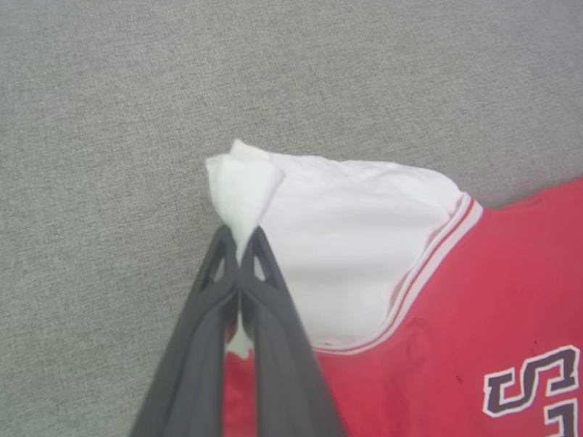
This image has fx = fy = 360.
Quick one: depth of the surface at (66,385)? 0.160m
Compared with the surface at (45,232), is the surface at (470,289) farther from the camera? Reply YES or NO. YES
Tell me how far into the scene the surface at (306,61) sits, measured from the camera. 0.252m
Order the surface at (131,296) and the surface at (112,79) by distance to the camera: which is closest? The surface at (131,296)
Distance of the surface at (5,309) from the lens? 0.163m
Distance from the surface at (306,61) to the surface at (112,79)? 0.133m
